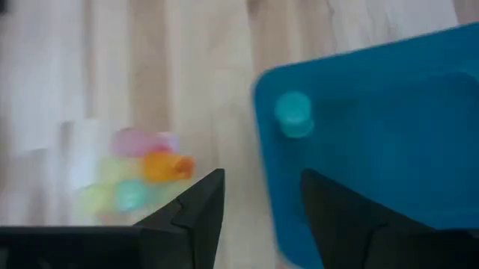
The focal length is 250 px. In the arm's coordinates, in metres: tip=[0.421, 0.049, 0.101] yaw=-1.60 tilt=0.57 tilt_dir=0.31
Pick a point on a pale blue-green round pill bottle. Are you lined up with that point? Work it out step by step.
Pale blue-green round pill bottle: at (293, 101)
Spot straight below the gripper: (273, 177)
Gap right in the picture ≈ 0.014 m
Gap up in the picture ≈ 0.049 m
Picture right, in the arm's axes = (cos(yaw), sin(yaw)) = (cos(-1.60), sin(-1.60)) = (-0.029, -1.000)
Picture up, in the arm's axes = (-sin(yaw), cos(yaw)) = (1.000, -0.029)
Move = gap right * picture right + gap up * picture up = 0.014 * (-0.029, -1.000) + 0.049 * (1.000, -0.029) = (0.049, -0.015) m
Target = tip + move = (0.421, 0.049) + (0.049, -0.015) = (0.470, 0.034) m
Distance to move = sqrt(0.049^2 + (-0.015)^2) = 0.051 m
Lined up (within 0.02 m)? 0.051 >= 0.02, so no
